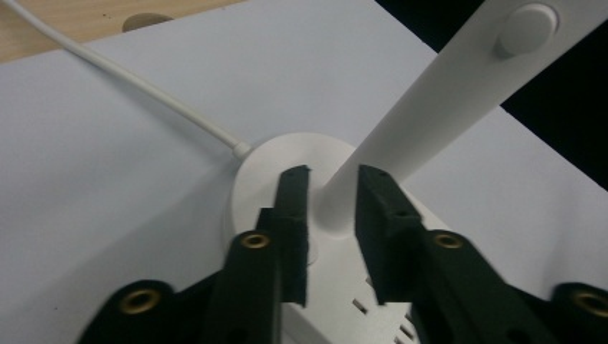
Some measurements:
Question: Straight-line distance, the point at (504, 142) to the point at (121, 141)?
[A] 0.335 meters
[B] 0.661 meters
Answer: A

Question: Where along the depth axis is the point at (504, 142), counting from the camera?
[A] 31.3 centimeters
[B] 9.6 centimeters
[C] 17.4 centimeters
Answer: A

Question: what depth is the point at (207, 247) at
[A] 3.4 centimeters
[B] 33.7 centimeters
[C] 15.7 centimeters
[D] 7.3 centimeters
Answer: C

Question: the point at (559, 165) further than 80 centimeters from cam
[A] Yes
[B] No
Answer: B

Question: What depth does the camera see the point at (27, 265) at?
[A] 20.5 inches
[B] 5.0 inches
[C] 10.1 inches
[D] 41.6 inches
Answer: B

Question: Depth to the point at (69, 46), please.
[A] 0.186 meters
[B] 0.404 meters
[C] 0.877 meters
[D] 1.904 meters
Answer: A

